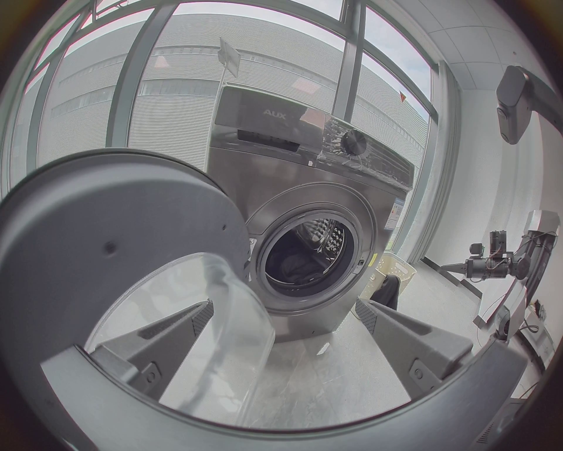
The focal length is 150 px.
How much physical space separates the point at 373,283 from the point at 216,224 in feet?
2.733

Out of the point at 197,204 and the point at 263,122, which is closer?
the point at 197,204

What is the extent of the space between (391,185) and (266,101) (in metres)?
0.388

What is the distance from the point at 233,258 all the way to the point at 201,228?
0.106 meters

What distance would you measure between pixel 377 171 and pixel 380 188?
56 mm

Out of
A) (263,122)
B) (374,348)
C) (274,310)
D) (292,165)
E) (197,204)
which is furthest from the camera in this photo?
(374,348)

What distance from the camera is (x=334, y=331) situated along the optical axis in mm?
678

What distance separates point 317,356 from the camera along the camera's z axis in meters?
0.543

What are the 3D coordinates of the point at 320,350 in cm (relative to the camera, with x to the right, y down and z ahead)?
(18.4, 58.3, 57.1)

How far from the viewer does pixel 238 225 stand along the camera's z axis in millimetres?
217

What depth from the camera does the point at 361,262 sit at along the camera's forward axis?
484mm

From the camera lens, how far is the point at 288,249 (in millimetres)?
627

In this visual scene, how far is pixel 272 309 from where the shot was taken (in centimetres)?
46.8

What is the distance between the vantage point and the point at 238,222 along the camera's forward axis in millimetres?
217

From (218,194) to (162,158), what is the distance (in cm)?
6.6

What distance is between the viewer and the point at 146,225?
0.076 meters

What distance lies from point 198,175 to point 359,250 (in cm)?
48.4

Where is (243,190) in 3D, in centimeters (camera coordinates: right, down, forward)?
(-7.6, -6.8, 29.4)

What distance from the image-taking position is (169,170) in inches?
3.55

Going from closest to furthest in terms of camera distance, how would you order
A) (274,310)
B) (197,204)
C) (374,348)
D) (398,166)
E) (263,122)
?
(197,204) → (263,122) → (398,166) → (274,310) → (374,348)

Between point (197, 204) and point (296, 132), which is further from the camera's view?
point (296, 132)

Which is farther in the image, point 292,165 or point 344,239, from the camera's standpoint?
point 344,239

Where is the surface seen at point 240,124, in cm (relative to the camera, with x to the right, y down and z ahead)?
(-7.2, -17.6, 23.1)
